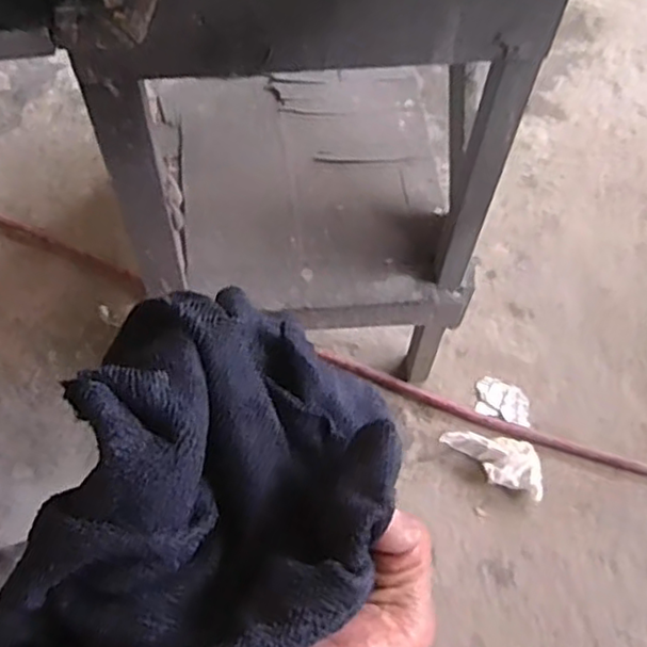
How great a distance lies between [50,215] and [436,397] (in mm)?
649

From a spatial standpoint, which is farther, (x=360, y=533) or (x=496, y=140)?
(x=496, y=140)

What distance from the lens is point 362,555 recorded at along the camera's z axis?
0.230 metres

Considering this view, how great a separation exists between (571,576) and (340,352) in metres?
0.406

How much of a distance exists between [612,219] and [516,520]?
511mm

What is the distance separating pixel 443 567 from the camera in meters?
0.851

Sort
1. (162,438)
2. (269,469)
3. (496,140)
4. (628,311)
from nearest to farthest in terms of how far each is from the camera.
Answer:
(162,438) → (269,469) → (496,140) → (628,311)

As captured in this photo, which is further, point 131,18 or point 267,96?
point 267,96

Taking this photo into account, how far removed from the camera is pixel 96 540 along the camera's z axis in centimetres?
22.3

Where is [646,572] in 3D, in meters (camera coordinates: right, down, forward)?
(0.382, 0.300, 0.859)

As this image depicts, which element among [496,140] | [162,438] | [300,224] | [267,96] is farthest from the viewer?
[267,96]

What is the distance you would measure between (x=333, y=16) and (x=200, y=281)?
0.356 metres

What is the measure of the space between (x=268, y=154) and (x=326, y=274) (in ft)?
0.649

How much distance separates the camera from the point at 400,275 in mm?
778

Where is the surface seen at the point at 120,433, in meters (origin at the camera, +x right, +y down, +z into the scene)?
(-0.067, 0.036, 0.223)

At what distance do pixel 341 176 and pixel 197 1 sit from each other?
1.362 ft

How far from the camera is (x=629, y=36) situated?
1334mm

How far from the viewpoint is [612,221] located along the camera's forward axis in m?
1.125

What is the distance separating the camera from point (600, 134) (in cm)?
121.4

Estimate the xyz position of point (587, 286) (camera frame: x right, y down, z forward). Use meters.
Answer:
(0.380, -0.051, 1.063)

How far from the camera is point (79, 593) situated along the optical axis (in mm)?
237

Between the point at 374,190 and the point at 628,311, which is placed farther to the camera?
the point at 628,311

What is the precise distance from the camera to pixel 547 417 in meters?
0.955
